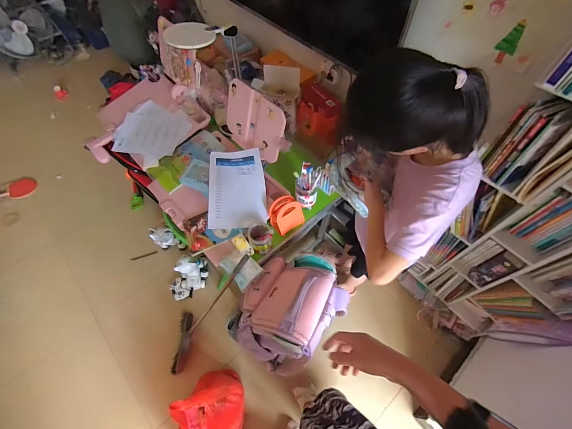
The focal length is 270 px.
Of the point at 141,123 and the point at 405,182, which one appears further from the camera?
the point at 141,123

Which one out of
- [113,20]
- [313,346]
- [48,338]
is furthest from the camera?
[113,20]

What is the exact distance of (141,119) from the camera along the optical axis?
129.6 cm

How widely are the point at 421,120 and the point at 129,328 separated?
1.595 m

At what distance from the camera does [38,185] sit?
1.873 m

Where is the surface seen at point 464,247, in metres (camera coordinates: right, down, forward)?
(0.656, 0.123, 1.006)

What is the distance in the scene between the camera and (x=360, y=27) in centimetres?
163.5

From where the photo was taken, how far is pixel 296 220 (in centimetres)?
101.7

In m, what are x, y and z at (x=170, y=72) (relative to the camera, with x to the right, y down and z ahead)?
(-0.528, -0.650, 1.257)

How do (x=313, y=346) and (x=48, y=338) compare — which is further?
(x=48, y=338)

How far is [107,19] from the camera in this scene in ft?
5.347

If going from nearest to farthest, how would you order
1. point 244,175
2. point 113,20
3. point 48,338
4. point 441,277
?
point 244,175 < point 441,277 < point 48,338 < point 113,20

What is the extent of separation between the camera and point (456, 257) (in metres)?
1.076

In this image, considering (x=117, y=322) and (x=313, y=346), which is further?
(x=117, y=322)

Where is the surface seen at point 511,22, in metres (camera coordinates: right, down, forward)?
(0.581, -0.494, 0.707)

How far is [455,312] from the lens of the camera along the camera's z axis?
1270mm

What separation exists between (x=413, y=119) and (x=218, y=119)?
1033 millimetres

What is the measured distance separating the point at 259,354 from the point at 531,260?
0.884 metres

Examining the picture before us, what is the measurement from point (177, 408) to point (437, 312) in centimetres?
120.0

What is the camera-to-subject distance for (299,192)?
1.023 meters

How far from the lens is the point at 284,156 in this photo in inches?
52.78

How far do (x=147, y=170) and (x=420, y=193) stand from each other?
1.080 m

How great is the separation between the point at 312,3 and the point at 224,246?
4.640ft
